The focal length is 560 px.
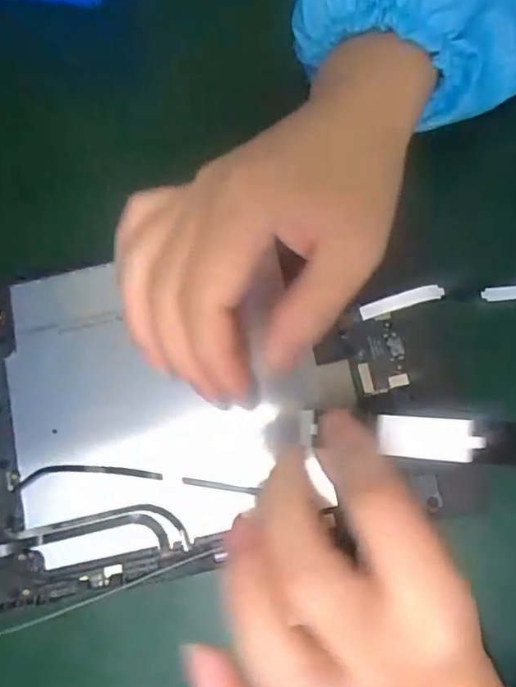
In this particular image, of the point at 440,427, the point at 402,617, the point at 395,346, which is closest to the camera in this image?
the point at 402,617

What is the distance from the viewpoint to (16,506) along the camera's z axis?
25.1 cm

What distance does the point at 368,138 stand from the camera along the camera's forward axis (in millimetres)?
213

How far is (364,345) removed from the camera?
254 mm

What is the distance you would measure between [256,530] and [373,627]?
4.2cm

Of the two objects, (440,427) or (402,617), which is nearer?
(402,617)

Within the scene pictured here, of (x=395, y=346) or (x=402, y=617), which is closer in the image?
(x=402, y=617)

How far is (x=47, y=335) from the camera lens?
0.265 metres

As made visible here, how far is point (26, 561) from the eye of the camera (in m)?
0.245

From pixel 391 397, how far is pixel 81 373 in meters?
0.145

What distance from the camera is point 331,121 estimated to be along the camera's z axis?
220mm

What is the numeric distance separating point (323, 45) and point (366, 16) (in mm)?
26

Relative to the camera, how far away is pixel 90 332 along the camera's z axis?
266 mm

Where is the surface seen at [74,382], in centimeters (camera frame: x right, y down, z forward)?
(-8.8, 1.9, 26.4)

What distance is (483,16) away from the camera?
8.89 inches

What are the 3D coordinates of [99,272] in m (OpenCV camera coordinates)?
(-0.077, -0.034, 0.265)

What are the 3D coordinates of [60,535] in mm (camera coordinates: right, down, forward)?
(-89, 86, 249)

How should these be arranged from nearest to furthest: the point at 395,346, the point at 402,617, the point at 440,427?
the point at 402,617
the point at 440,427
the point at 395,346

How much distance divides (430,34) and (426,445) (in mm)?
161

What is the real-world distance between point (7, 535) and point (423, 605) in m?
0.179

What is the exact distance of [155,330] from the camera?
21.4cm

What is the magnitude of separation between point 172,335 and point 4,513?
121mm
